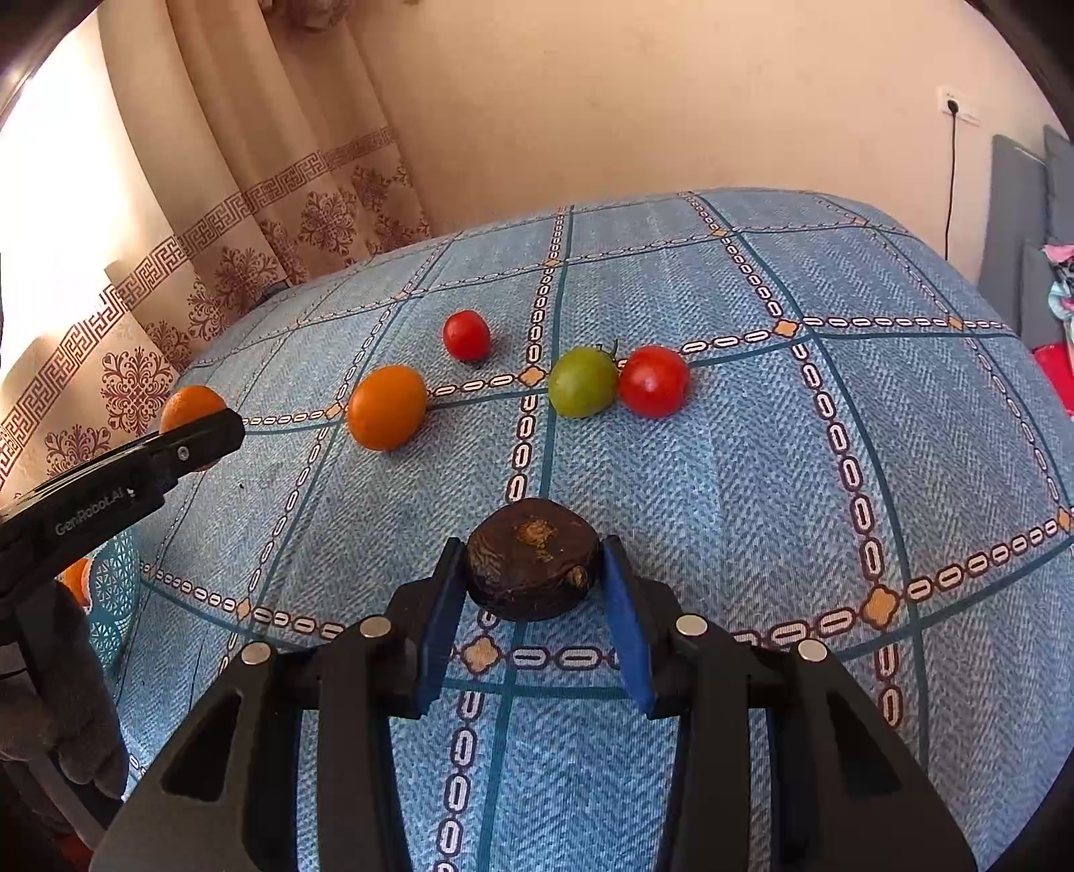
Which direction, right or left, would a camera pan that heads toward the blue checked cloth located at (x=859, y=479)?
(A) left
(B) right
B
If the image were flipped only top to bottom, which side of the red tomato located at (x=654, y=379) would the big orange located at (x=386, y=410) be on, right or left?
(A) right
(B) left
B
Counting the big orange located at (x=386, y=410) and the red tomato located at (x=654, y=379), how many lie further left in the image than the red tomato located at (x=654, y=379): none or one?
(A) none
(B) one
B
